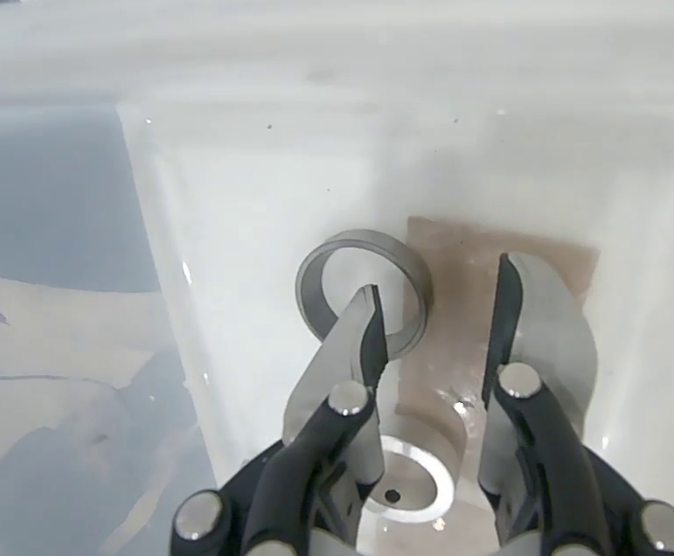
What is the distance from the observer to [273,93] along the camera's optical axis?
5.13 inches

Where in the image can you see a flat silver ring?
[311, 295]

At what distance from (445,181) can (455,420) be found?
0.312 ft

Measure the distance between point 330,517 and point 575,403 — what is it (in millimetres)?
56

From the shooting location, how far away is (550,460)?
6.6 centimetres

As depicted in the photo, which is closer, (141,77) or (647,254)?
(647,254)

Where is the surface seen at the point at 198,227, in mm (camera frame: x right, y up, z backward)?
(-47, 18, -161)

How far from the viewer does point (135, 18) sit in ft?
0.435

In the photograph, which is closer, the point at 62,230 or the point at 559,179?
the point at 559,179

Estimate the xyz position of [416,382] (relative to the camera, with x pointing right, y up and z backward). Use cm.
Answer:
(3.3, -4.0, -15.9)

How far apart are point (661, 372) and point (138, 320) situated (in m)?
0.205

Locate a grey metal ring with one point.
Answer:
(337, 268)

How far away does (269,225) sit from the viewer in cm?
15.1

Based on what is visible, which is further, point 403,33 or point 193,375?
point 193,375

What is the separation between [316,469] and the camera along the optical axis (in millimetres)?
76

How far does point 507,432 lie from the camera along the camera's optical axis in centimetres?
7.7

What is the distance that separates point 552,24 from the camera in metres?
0.095

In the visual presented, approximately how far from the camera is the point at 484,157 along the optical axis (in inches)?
4.52

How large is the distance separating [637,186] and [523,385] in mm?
69
